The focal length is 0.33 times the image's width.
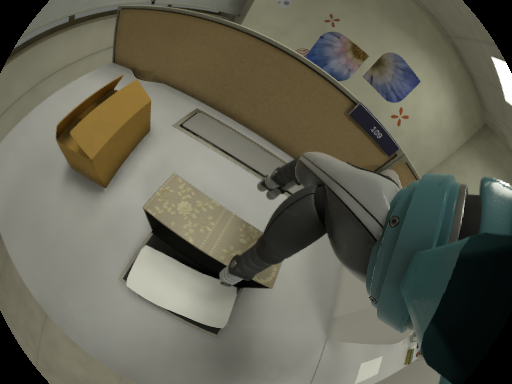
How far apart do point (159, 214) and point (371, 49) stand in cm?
249.6

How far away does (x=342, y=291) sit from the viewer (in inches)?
13.98

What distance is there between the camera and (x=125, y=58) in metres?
0.41

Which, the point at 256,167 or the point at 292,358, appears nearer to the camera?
the point at 292,358

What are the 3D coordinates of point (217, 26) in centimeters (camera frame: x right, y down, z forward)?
(-10.6, -45.5, 30.0)

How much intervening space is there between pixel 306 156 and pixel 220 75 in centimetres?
46.4

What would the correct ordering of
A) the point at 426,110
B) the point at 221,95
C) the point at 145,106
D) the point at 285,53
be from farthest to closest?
the point at 426,110 > the point at 221,95 > the point at 285,53 > the point at 145,106

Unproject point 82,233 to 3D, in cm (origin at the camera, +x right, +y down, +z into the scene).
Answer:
(-32.2, 7.7, 19.0)

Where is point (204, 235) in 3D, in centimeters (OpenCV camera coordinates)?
(-6.5, 5.5, 20.4)

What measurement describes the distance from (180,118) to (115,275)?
0.42 metres

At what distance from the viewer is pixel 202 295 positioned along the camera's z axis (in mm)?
232

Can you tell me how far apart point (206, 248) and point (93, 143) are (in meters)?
0.25

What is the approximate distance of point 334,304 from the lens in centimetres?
34.8

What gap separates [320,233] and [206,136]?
1.387ft

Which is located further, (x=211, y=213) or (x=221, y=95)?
(x=221, y=95)

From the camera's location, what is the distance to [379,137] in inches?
14.93

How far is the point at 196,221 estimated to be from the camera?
20.8 centimetres

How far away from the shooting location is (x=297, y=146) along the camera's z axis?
526mm

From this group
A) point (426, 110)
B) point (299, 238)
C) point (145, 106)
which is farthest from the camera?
point (426, 110)

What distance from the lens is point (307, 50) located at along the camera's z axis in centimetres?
151.7

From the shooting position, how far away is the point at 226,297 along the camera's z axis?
0.812ft

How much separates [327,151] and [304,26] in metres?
2.04
